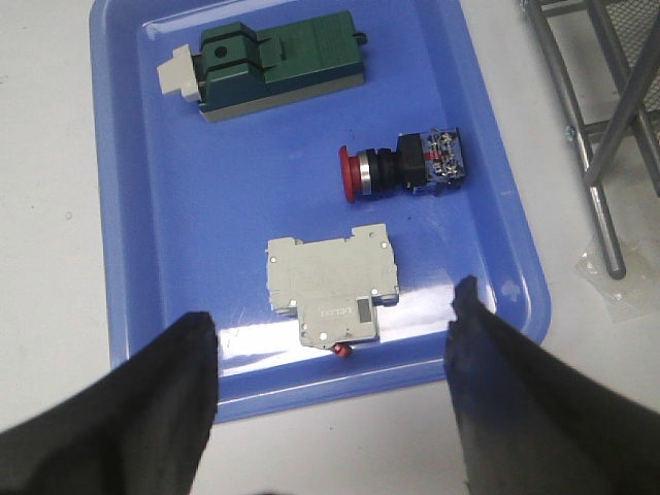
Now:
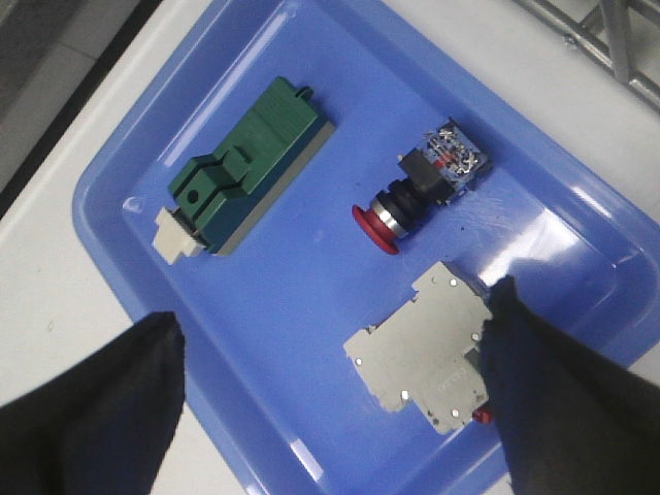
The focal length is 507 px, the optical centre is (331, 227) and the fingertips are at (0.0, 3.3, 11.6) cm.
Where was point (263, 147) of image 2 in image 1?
[301, 55]
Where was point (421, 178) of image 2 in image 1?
[408, 158]
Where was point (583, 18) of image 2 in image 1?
[590, 122]
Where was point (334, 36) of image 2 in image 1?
[407, 16]
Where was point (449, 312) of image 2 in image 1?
[366, 264]
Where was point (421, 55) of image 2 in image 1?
[466, 70]
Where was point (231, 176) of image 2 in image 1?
[260, 60]
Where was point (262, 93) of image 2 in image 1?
[326, 15]
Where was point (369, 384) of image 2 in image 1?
[270, 280]
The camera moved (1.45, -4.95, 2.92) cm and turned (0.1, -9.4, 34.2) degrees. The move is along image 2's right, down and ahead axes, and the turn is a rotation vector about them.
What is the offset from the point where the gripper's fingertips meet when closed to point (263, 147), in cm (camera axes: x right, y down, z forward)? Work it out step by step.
In image 1: (301, 55)
Lens distortion: small
With the camera's turn undone = (301, 55) rotated by (-0.1, 9.4, -34.2) degrees = (289, 80)
Disparity in y = 80 − 147 = -67 px
Pixels from centre = 80 − 227 = -147 px
Depth = (focal length × move down − pixels from centre × move ahead) ÷ disparity = (507 × (-4.95) − (-147) × 2.92) ÷ (-67) = (-2509.65 − (-429.24)) ÷ (-67) = -2080.41 ÷ (-67) = 31.1 cm
Right of the camera = (x − centre x) × depth ÷ focal length = (263 − 331) × 31.1 ÷ 507 = -4.2 cm
Down from the camera = (y − centre y) × depth ÷ focal length = (147 − 227) × 31.1 ÷ 507 = -4.9 cm
Offset = (right, down, depth) − fingertips = (-4.2, -4.9, 31.1) − (0.0, 3.3, 11.6) = (-4.2, -8.2, 19.5) cm
If I closed now, would that point be between the fingertips? no
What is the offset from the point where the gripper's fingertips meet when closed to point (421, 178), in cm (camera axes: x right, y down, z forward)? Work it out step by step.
In image 1: (408, 158)
Lens distortion: small
With the camera's turn undone = (408, 158) rotated by (-0.1, 9.4, -34.2) degrees = (436, 100)
Disparity in y = 100 − 178 = -78 px
Pixels from centre = 100 − 227 = -127 px
Depth = (focal length × move down − pixels from centre × move ahead) ÷ disparity = (507 × (-4.95) − (-127) × 2.92) ÷ (-78) = (-2509.65 − (-370.84)) ÷ (-78) = -2138.81 ÷ (-78) = 27.4 cm
Right of the camera = (x − centre x) × depth ÷ focal length = (421 − 331) × 27.4 ÷ 507 = 4.9 cm
Down from the camera = (y − centre y) × depth ÷ focal length = (178 − 227) × 27.4 ÷ 507 = -2.6 cm
Offset = (right, down, depth) − fingertips = (4.9, -2.6, 27.4) − (0.0, 3.3, 11.6) = (4.9, -5.9, 15.8) cm
If I closed now, would that point be between the fingertips? no
